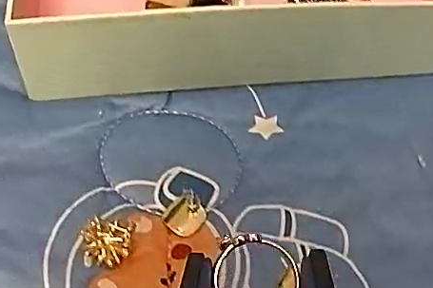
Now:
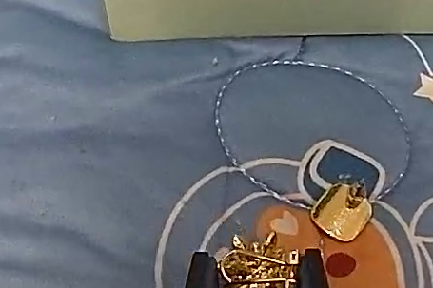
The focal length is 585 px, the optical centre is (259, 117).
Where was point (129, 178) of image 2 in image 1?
[37, 196]
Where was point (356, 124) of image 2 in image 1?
[201, 154]
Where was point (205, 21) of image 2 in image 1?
[93, 84]
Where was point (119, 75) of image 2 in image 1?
[32, 125]
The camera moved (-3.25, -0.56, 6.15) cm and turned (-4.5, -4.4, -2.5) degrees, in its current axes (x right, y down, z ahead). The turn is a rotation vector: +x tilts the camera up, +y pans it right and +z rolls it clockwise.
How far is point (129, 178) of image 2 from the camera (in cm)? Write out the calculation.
Match in image 1: (37, 196)
Lens distortion: too large to triangulate
Depth by eye ~ 13.9 cm
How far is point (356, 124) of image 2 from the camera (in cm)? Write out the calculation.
Match in image 1: (201, 154)
Lens distortion: small
With the camera's turn undone = (201, 154) rotated by (4.5, 4.4, 2.5) degrees = (246, 106)
Disparity in x = 246 - 356 = -110 px
Pixels from centre = 246 - 259 = -13 px
Depth = (focal length * move right - pixels from centre * move ahead) / disparity = (585 * (-3.25) - (-13) * 6.15) / (-110) = (-1901.25 - (-79.95)) / (-110) = -1821.3 / (-110) = 16.6 cm
